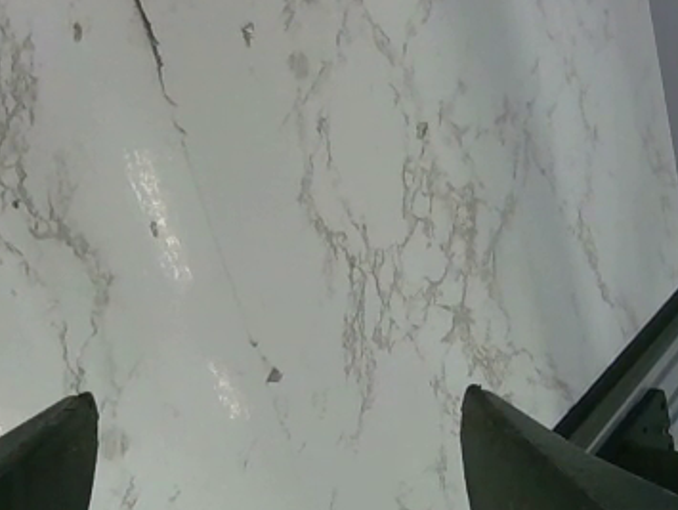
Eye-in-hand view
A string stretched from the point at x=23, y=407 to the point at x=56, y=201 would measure 3.0 in.
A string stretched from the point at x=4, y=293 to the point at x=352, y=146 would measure 7.7 in.
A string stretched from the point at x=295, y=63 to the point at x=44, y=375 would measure 7.3 in.
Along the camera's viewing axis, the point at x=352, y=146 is 15.3 in out.
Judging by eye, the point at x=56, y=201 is 10.6 in from the camera.
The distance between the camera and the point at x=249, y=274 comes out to 13.1 in.
